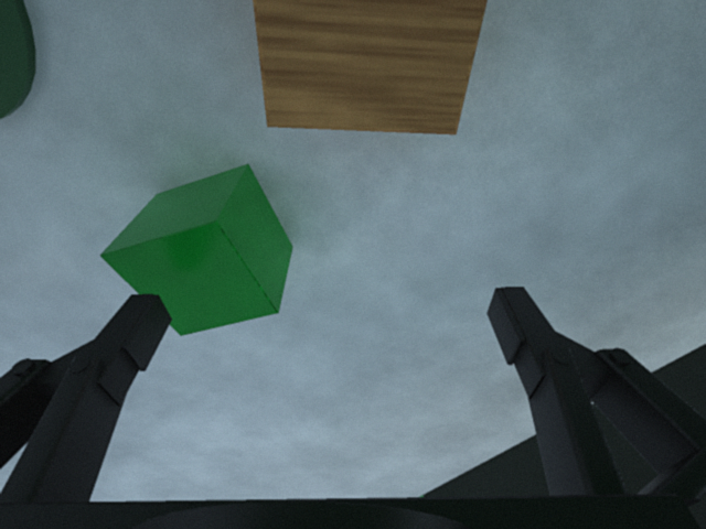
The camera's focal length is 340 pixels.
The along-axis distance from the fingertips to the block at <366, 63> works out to 0.026 m.
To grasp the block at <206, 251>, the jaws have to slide left.
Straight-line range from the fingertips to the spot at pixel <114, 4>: 0.121 m.
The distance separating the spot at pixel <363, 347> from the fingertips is 0.121 m.
